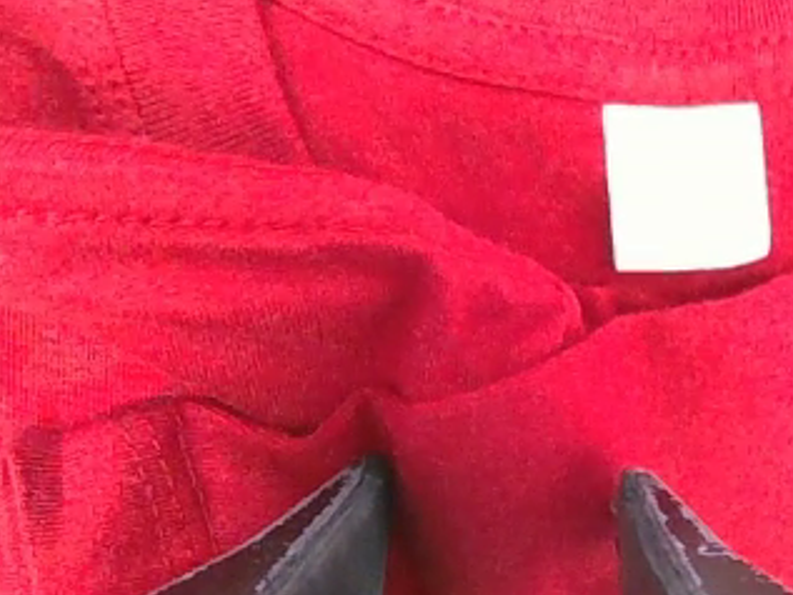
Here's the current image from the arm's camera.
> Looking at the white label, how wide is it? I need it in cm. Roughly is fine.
3 cm.
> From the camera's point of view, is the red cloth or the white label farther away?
The white label.
